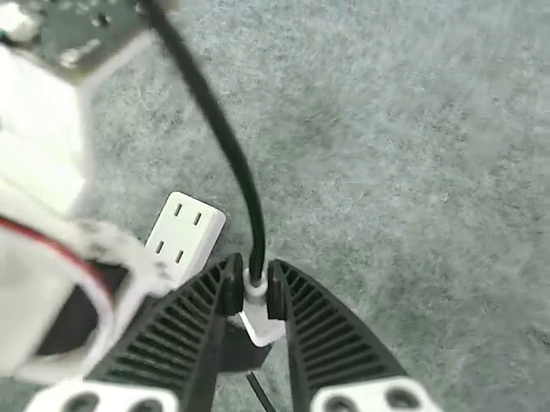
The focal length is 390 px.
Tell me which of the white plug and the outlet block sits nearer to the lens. white plug
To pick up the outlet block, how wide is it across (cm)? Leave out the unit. 3.5
